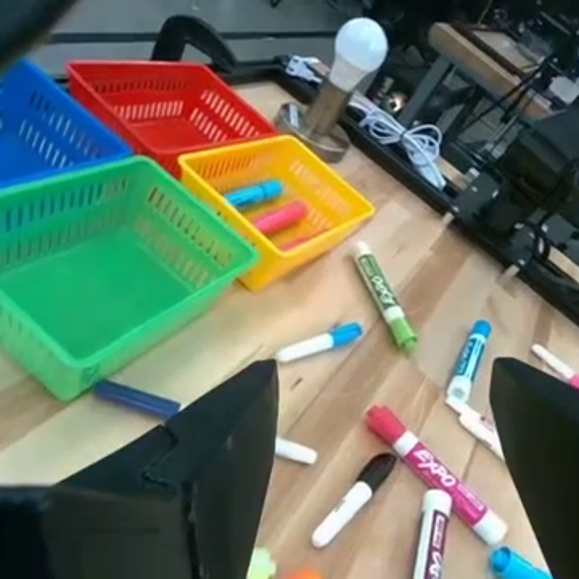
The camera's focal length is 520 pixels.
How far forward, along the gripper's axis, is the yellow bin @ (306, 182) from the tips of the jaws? 0.414 m
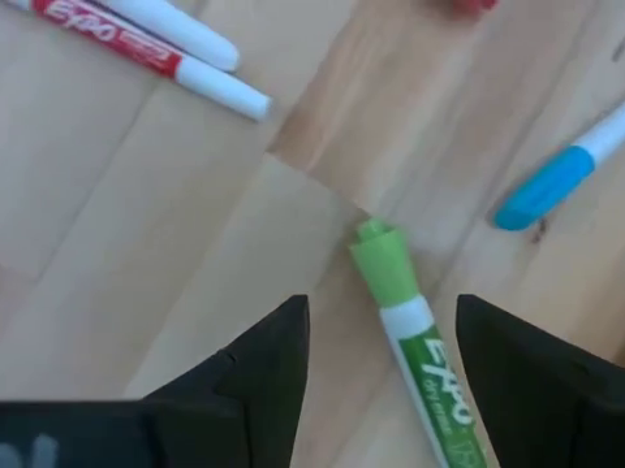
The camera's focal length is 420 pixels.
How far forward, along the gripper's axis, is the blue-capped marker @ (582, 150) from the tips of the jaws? 0.055 m
